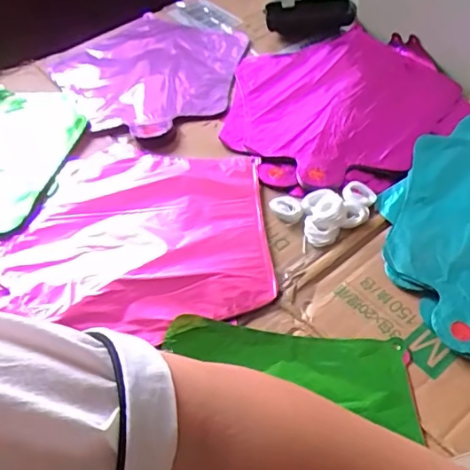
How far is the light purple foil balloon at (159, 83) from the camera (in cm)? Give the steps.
Opposite edges: (76, 103), (249, 40)
Actual size ≈ 21.9 cm
Size in the image = √((249 - 76)² + (103 - 40)²) = 184 px
Focal length ≈ 530 px
Distance from the camera = focal length · actual size / size in the image = 530 · 21.9 / 184 = 63.1 cm
